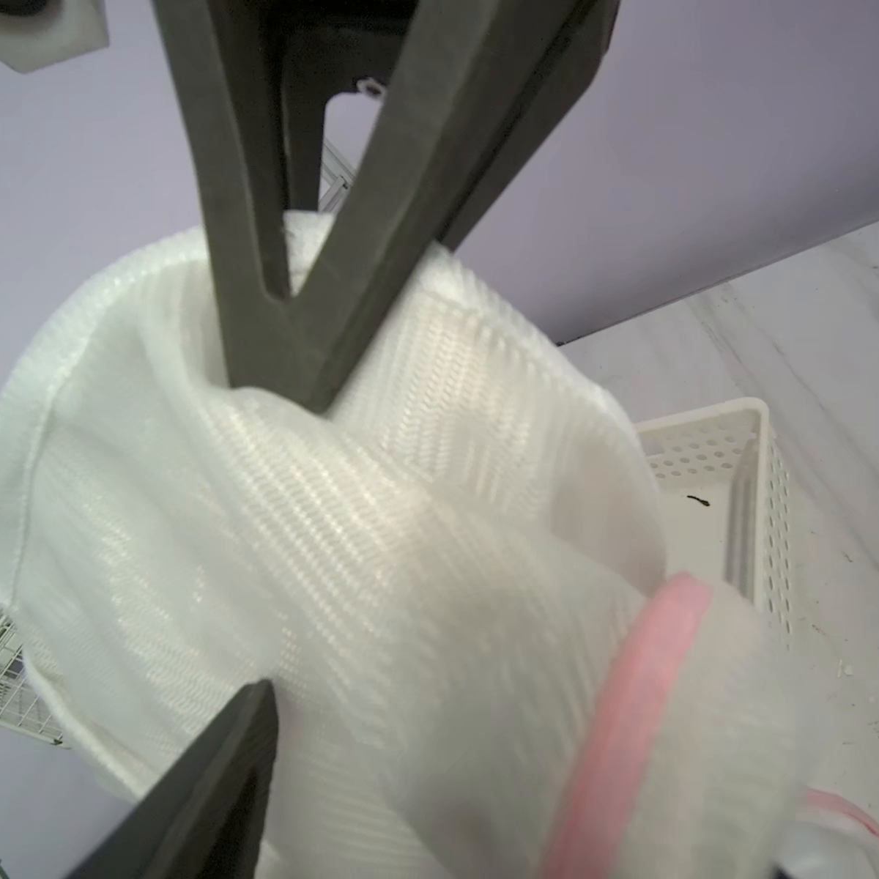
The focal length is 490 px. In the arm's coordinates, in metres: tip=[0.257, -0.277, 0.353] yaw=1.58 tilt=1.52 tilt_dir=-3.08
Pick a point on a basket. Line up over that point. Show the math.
Basket: at (710, 450)
Going straight down, the gripper lands at: (433, 712)
Offset right in the picture ~ 0.074 m
Offset up in the picture ~ 0.304 m
Picture right, in the arm's axes = (cos(yaw), sin(yaw)) = (cos(1.58), sin(1.58)) = (-0.009, 1.000)
Picture up, in the arm's axes = (-sin(yaw), cos(yaw)) = (-1.000, -0.009)
Move = offset right * picture right + offset up * picture up = 0.074 * (-0.009, 1.000) + 0.304 * (-1.000, -0.009) = (-0.305, 0.071) m
Target = tip + move = (0.257, -0.277) + (-0.305, 0.071) = (-0.048, -0.206) m
Distance to move = sqrt((-0.305)**2 + 0.071**2) = 0.313 m
Lined up before the move (within 0.02 m)? 0.313 >= 0.02, so no
